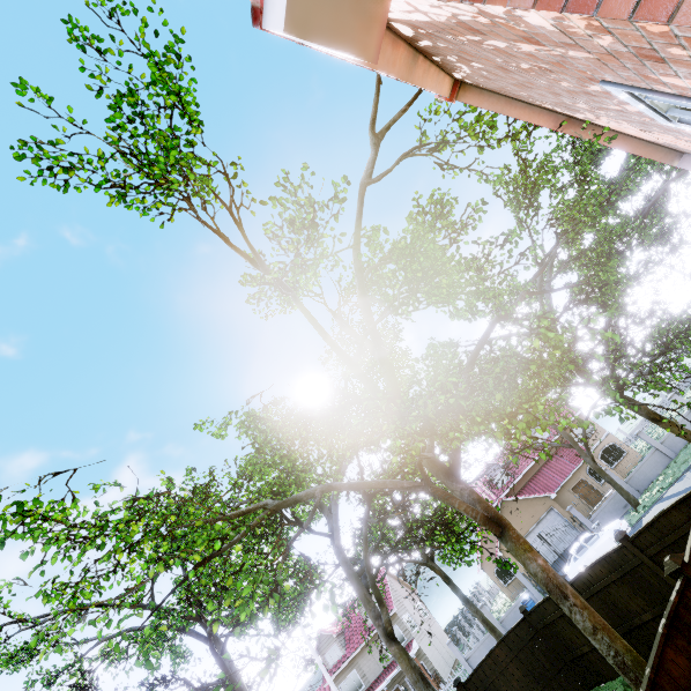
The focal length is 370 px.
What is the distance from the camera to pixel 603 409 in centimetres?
481

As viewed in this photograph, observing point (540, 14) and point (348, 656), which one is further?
point (348, 656)

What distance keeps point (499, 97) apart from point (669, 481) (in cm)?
2529

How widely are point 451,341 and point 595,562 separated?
14.5 meters

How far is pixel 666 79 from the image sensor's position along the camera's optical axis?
1923 mm

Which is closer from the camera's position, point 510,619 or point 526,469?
point 510,619

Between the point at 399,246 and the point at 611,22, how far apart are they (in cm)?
784

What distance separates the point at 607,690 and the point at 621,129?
49.0ft

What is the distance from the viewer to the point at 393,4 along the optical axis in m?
2.10

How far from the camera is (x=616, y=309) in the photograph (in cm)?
1685

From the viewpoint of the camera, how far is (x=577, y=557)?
2092 centimetres

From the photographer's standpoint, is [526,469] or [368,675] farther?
[526,469]

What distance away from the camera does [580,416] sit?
36.8 m

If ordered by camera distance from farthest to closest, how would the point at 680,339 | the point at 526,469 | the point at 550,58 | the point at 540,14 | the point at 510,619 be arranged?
1. the point at 526,469
2. the point at 510,619
3. the point at 680,339
4. the point at 550,58
5. the point at 540,14

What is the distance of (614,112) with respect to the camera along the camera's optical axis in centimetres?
432

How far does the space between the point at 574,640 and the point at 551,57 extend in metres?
15.3

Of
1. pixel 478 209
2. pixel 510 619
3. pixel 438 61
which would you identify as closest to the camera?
pixel 438 61

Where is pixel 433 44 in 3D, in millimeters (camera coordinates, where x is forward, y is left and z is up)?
(3184, -778, 2632)

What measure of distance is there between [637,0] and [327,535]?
55.8 feet

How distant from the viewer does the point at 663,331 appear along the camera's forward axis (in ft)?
44.2

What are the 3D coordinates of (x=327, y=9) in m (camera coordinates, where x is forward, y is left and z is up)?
(1.75, 0.08, 1.60)

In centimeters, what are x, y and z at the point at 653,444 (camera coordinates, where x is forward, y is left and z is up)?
(2551, -2171, -693)

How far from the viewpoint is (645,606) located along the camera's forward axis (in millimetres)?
9449
